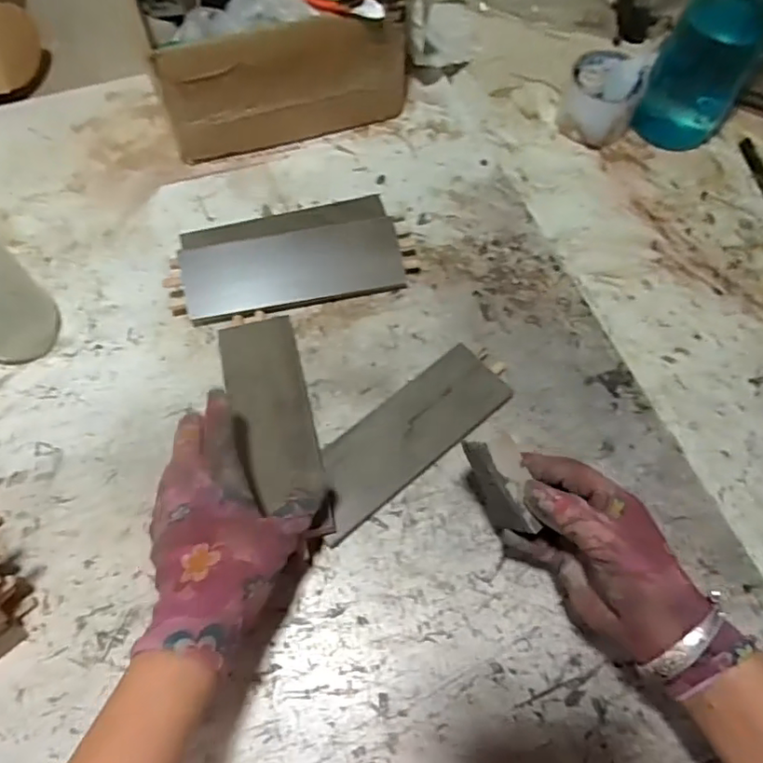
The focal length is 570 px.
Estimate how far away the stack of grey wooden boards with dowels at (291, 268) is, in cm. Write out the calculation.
Opposite edges: (180, 283), (397, 238)
Real size ~ 20.9 cm
Size in pixels = sqrt((397 - 180)**2 + (283 - 238)**2) = 222 px
Distance = focal length * real size / size in pixels = 570 * 20.9 / 222 = 53.7 cm
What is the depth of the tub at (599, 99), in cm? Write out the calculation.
Opposite edges: (620, 50), (585, 145)
Real size ~ 11.2 cm
Size in pixels = sqrt((620 - 585)**2 + (145 - 50)**2) = 101 px
Distance = focal length * real size / size in pixels = 570 * 11.2 / 101 = 63.2 cm
